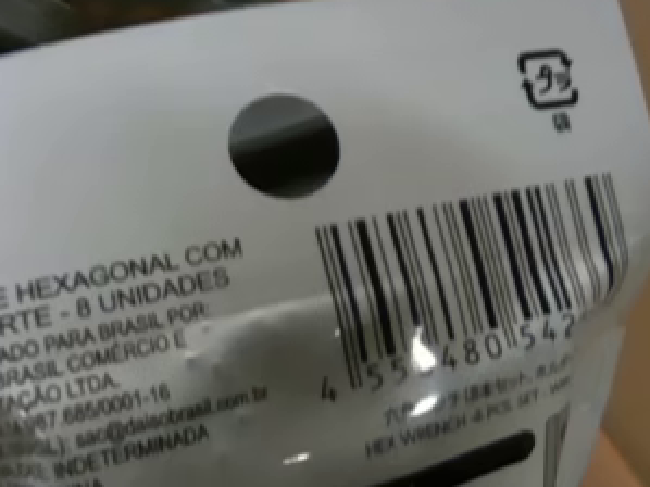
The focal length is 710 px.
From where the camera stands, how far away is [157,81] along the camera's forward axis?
0.212 feet

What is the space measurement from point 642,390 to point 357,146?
58.8cm

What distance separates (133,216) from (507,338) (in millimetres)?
37

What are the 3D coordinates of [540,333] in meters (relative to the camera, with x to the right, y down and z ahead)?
(0.022, 0.009, 0.069)

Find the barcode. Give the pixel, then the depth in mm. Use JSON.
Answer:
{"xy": [481, 264], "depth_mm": 68}

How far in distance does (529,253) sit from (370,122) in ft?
0.066

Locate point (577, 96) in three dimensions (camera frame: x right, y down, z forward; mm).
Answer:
(26, -15, 72)

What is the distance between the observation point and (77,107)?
6.3cm

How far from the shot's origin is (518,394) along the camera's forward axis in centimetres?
6.9

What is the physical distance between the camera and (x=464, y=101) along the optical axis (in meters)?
0.070

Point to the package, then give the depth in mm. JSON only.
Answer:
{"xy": [231, 342], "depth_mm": 62}

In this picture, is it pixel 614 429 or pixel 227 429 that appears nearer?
pixel 227 429

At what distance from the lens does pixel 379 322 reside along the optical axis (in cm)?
6.4

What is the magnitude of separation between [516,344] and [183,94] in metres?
0.039

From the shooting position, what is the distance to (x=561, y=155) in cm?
7.1

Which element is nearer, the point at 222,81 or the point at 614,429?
the point at 222,81

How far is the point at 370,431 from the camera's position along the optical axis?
65 millimetres

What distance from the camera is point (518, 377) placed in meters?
0.068
